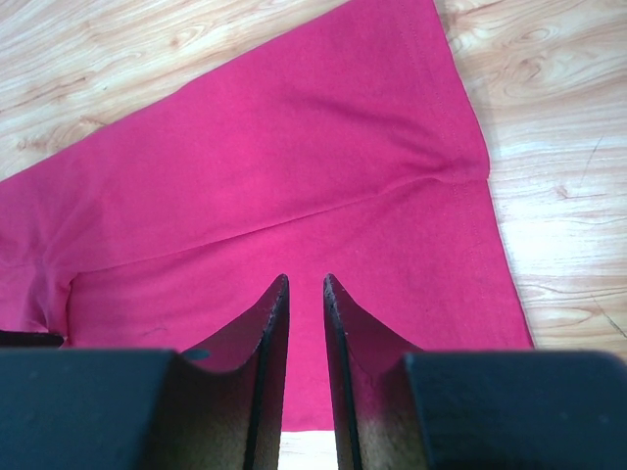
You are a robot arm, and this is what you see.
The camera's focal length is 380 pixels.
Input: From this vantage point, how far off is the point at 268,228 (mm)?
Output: Roughly 302 millimetres.
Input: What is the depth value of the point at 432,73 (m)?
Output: Its depth is about 0.234 metres.
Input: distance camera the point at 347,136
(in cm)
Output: 26.2 centimetres from the camera.
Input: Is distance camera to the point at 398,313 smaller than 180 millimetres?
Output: no
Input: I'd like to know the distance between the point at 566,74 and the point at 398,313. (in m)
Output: Around 0.183 metres.
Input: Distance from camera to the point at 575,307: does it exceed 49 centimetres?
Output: no
